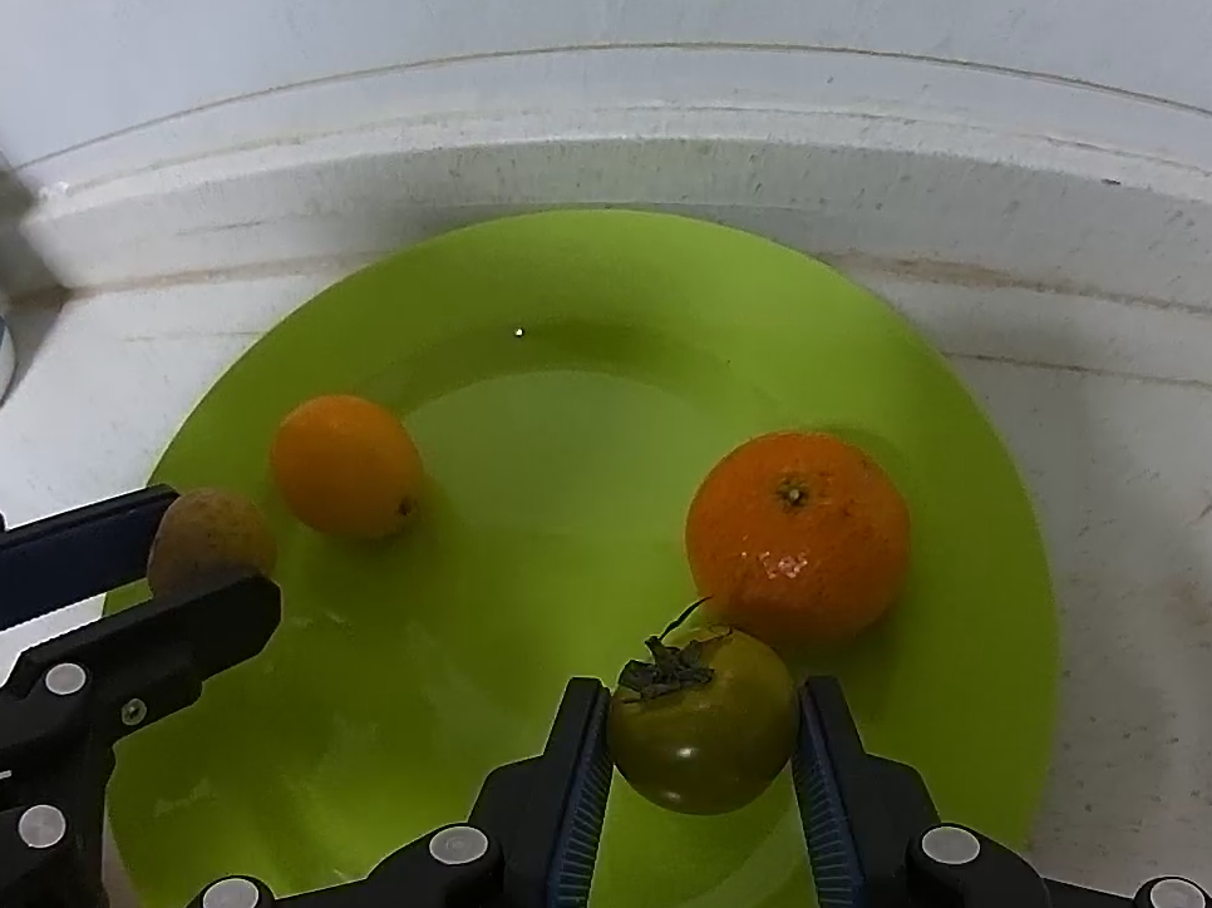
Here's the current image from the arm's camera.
Moving the tangerine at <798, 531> over to the plate at <567, 368> requires a horizontal shift in the frame to the left.
Considering only the image's vertical axis, the way the tangerine lies from the plate at <567, 368> is down.
